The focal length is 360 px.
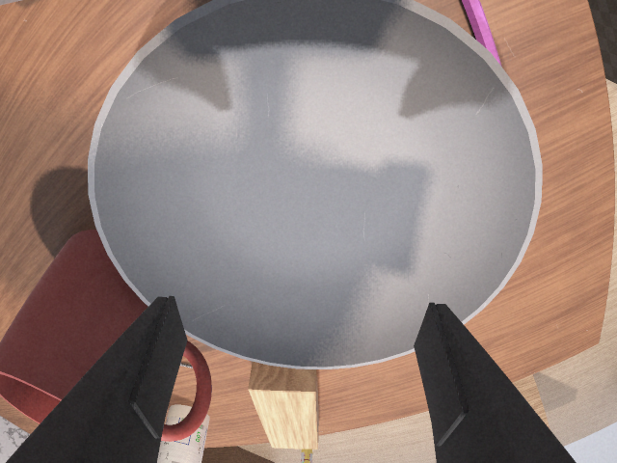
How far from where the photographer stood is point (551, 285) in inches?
7.92

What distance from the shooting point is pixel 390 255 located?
177 mm

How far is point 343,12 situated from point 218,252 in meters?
0.127

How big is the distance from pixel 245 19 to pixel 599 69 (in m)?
0.157

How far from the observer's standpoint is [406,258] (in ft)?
0.571

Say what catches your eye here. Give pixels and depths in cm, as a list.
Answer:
- block [286, 404]: 23.8 cm
- bowl [314, 177]: 15.6 cm
- mug [76, 335]: 13.2 cm

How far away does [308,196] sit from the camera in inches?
6.37

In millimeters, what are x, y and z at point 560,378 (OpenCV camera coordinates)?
(1498, 865, 1614)

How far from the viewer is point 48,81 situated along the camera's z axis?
0.420ft

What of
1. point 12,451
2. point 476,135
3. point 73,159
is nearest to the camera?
point 476,135

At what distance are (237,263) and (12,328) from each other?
12.5 cm

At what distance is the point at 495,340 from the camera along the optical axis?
23.9 cm

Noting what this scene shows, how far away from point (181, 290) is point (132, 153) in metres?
0.074

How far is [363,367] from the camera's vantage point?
26.1cm

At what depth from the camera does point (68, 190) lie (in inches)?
6.57

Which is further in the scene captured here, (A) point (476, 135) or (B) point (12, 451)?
(B) point (12, 451)

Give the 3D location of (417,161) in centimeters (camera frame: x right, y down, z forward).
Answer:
(4.8, -3.0, 14.8)

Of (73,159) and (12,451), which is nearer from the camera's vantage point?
(73,159)
